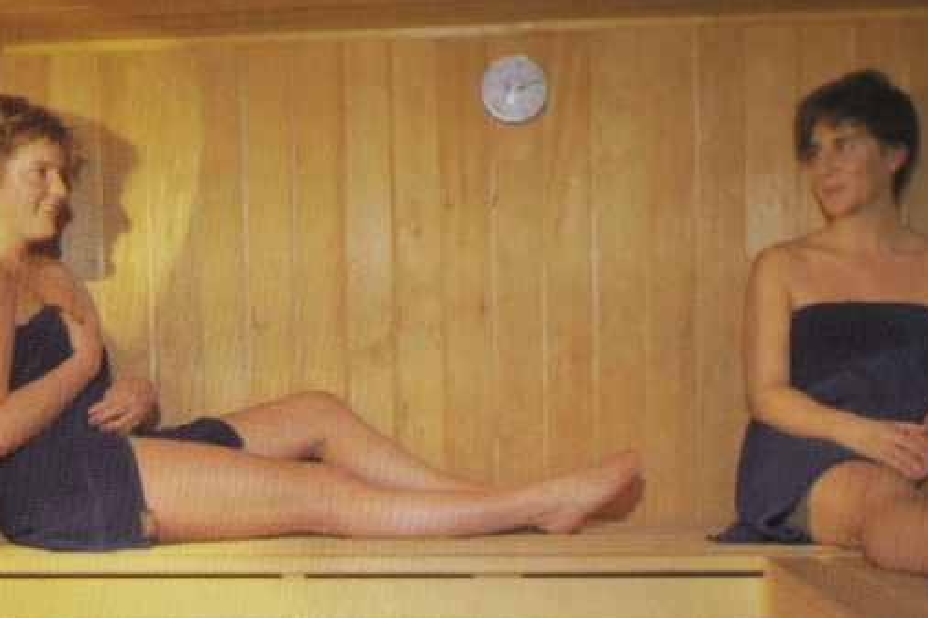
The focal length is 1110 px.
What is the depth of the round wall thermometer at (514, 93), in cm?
253.7
